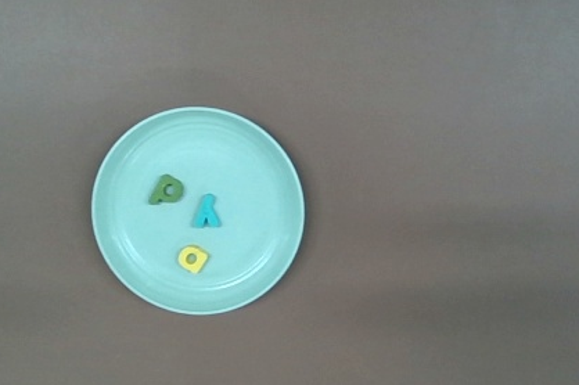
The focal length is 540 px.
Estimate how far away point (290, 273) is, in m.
0.537
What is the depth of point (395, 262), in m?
0.533
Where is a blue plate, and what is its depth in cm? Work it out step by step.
Position in the image: (214, 151)
Edges: (92, 210), (304, 210)
Span in the image = 304 − 92 = 212 px
Actual span ≈ 19.8 cm
Distance from the camera = focal length × actual span / span in the image = 540 × 19.8 / 212 = 50.4 cm
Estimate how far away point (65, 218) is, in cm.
53.0
